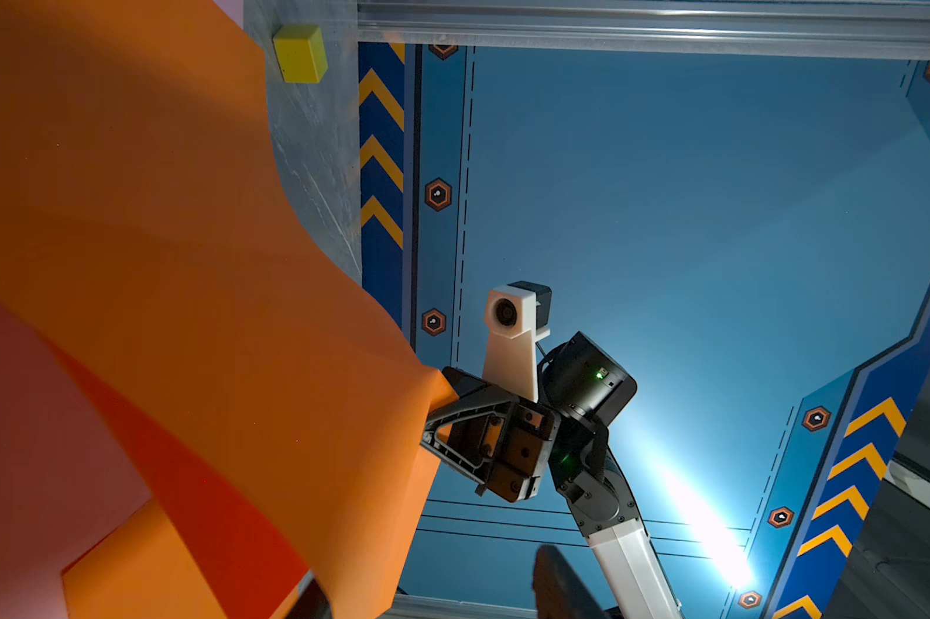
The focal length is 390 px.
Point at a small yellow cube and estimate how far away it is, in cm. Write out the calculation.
Pixel: (298, 42)
Edges: (277, 59), (323, 49)
Apparent size = sqrt((323 - 277)^2 + (59 - 49)^2) = 47 px
True size: about 3.7 cm
Distance = focal length * true size / apparent size = 390 * 3.7 / 47 = 30.7 cm
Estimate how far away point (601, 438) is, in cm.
36.3
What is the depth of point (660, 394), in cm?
69.1
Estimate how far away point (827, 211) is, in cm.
58.7
